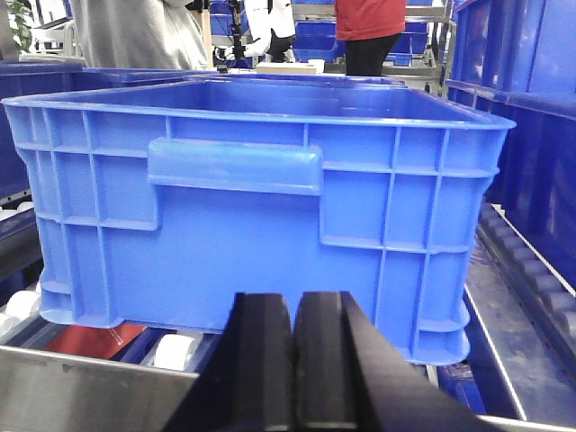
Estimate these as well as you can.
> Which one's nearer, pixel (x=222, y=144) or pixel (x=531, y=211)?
pixel (x=222, y=144)
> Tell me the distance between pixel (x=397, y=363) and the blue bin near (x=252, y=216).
about 201 millimeters
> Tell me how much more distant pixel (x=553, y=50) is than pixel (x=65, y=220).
about 295 millimeters
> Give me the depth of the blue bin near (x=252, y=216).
about 278 millimeters
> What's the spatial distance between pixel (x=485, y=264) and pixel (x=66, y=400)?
about 342 millimeters
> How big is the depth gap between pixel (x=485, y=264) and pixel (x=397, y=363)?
about 318 millimeters
